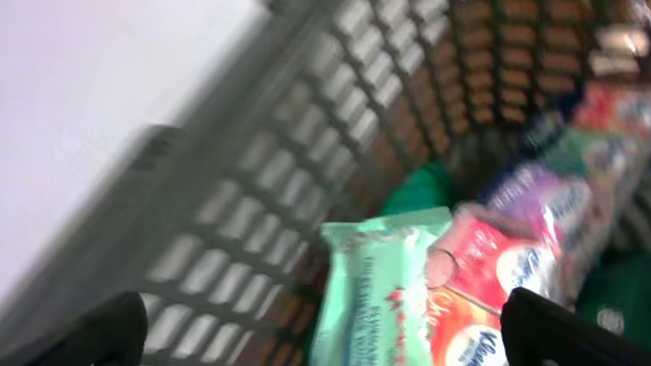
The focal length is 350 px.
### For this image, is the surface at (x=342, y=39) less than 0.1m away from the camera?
Nope.

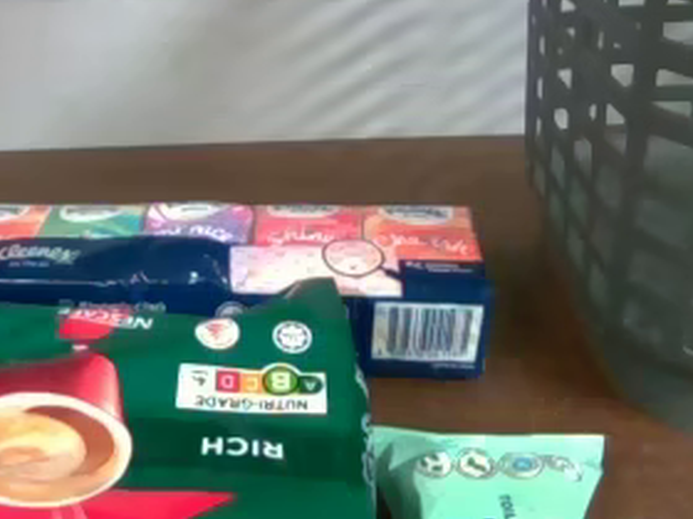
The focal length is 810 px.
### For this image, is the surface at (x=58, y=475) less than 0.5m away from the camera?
Yep.

